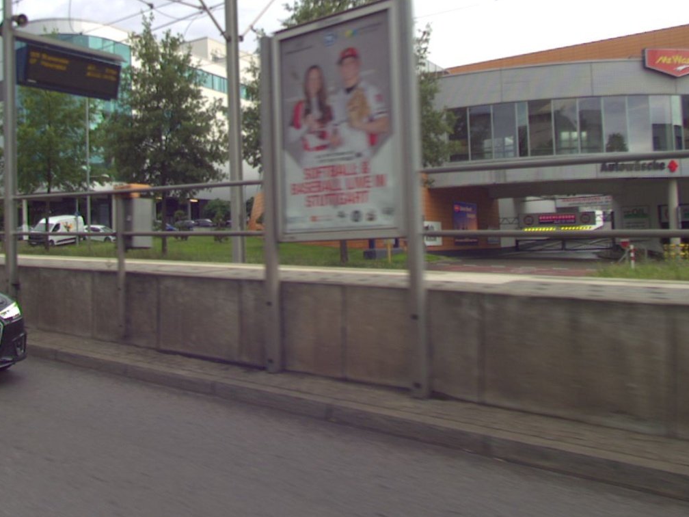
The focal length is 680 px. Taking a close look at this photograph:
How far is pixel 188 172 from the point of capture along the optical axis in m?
34.6

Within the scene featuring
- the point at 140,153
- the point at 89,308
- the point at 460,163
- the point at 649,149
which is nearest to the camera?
the point at 649,149

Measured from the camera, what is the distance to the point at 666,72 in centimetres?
4191

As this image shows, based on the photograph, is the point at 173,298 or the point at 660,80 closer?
the point at 173,298

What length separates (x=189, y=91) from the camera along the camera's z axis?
114 feet

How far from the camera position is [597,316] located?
15.3ft

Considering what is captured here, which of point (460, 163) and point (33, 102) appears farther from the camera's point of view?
point (33, 102)

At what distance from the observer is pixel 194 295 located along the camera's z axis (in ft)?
22.2

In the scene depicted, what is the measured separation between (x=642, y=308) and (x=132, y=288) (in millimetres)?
5053

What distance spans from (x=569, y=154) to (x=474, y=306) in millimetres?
1224

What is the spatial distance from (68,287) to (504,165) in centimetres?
555

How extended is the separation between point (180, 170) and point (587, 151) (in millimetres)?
31480

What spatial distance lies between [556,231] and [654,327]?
81 cm

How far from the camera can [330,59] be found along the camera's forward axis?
5.78m

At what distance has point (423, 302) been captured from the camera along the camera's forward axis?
5267 mm

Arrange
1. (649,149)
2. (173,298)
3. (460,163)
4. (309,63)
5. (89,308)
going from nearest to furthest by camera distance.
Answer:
(649,149) < (460,163) < (309,63) < (173,298) < (89,308)

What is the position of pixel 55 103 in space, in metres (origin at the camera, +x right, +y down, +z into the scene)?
(-18.58, -9.61, 41.45)

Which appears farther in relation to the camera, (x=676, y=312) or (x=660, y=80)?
(x=660, y=80)

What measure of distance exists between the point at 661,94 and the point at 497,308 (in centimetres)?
4196

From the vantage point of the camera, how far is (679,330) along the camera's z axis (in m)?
4.41

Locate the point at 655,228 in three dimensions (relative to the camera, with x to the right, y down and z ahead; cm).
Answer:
(189, -19, 448)

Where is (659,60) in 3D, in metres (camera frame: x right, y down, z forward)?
(18.21, -11.29, 41.78)

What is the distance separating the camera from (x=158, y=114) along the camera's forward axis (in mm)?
37138
